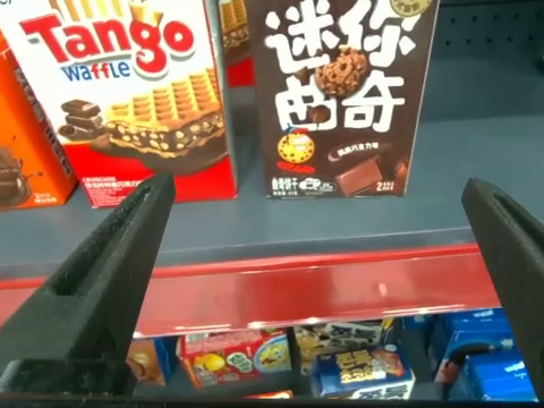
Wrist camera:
Question: Work out how far pixel (163, 93) is from the camera's viewpoint.
Answer: 19 centimetres

Question: Q: distance between the red edge strip @ (300, 278) and pixel (61, 205)?
Answer: 16 centimetres

Question: Where along the depth axis is the red edge strip @ (300, 278), counting from the camera?
Answer: 19 centimetres

Question: Estimate the camera's range to pixel (113, 229).
Answer: 10 centimetres

Question: camera to pixel (61, 205) distance pls
Answer: 24 centimetres

Question: Q: distance between pixel (396, 101) and pixel (0, 235)?
Answer: 24 centimetres

Question: What is the depth value of pixel (394, 253)?
Answer: 19 centimetres

